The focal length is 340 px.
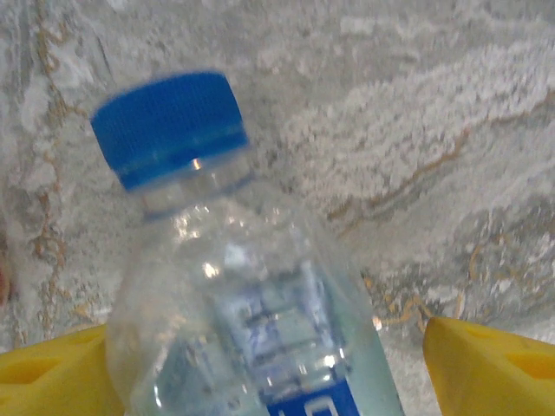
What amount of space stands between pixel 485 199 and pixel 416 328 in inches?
2.06

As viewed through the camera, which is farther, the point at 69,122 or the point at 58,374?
the point at 69,122

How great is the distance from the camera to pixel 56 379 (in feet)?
0.204

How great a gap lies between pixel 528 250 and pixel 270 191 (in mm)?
95

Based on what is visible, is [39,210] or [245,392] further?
[39,210]

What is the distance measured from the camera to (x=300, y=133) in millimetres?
109

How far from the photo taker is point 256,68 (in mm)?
105

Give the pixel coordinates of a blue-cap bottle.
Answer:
(234, 286)

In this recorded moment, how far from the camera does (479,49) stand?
0.349 ft

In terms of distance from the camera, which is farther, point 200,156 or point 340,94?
point 340,94

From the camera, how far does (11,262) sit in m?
0.114

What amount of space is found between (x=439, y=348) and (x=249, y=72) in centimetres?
9.5

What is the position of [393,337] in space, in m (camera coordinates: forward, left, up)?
(0.125, -0.042, -0.048)

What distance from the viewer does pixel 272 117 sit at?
0.108 metres

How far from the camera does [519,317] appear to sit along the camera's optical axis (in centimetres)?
12.5

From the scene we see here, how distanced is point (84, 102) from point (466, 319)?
152 millimetres

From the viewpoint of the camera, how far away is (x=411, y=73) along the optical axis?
0.107 m

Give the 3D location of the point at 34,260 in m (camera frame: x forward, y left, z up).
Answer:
(0.114, 0.083, -0.018)
